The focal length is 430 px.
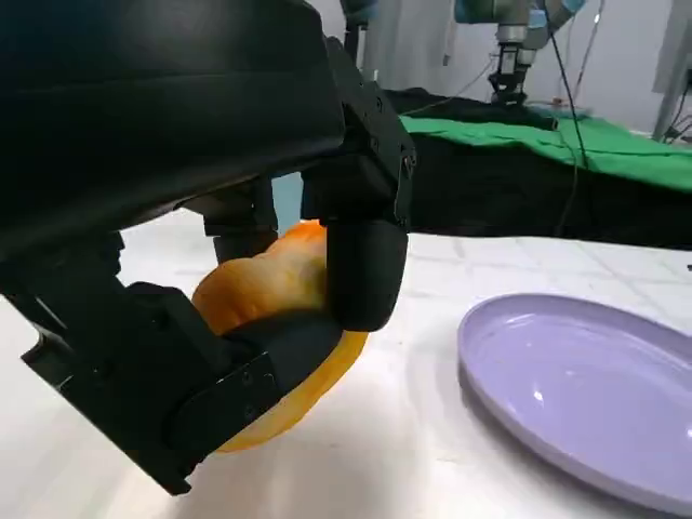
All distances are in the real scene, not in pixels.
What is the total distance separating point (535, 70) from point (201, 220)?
6.219 feet

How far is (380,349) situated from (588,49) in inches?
84.12

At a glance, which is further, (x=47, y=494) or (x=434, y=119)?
(x=434, y=119)

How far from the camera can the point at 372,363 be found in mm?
301

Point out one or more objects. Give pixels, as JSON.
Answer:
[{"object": "bread", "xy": [249, 288]}]

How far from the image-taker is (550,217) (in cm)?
82.3

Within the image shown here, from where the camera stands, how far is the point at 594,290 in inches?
17.89

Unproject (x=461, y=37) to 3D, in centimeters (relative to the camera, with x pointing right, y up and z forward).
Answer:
(49.3, 101.4, 190.5)

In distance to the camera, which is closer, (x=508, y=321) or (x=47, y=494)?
(x=47, y=494)

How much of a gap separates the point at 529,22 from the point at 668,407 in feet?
3.814

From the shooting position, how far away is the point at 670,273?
1.727 feet

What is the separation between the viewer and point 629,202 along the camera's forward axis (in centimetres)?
80.0

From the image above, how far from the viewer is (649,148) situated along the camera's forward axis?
2.894ft

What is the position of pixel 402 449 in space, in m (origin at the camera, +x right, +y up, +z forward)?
(0.028, -0.104, 0.233)

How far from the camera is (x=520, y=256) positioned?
52.4 centimetres

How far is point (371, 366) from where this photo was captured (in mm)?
298

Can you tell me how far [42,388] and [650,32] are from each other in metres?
2.416

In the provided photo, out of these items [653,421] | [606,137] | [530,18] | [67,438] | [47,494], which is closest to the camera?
[47,494]
